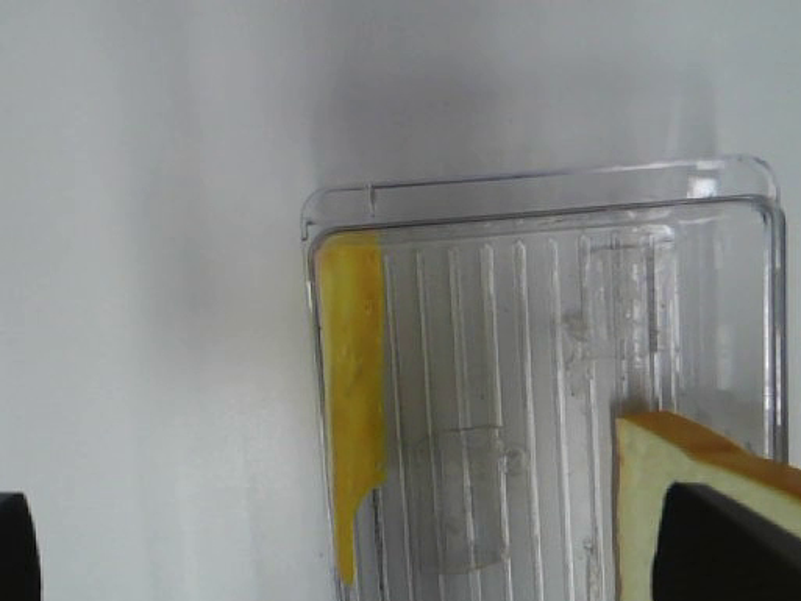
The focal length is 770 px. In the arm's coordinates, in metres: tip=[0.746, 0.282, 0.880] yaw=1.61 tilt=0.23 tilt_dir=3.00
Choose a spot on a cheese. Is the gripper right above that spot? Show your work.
Cheese: at (353, 392)
Where the gripper would land: (321, 370)
Error right in the image ≈ 0.010 m
Error up in the image ≈ -0.002 m
Image right, in the arm's axes = (cos(yaw), sin(yaw)) = (cos(1.61), sin(1.61)) = (-0.039, 0.999)
Image up, in the arm's axes = (-sin(yaw), cos(yaw)) = (-0.999, -0.039)
Move = error right × image right + error up × image up = 0.010 × (-0.039, 0.999) + (-0.002) × (-0.999, -0.039) = (0.002, 0.010) m
Goal = tip + move = (0.746, 0.282) + (0.002, 0.010) = (0.748, 0.292) m
Distance to move = √(0.002² + 0.010²) = 0.010 m
Lined up (within 0.02 m)? 0.010 < 0.02, so yes
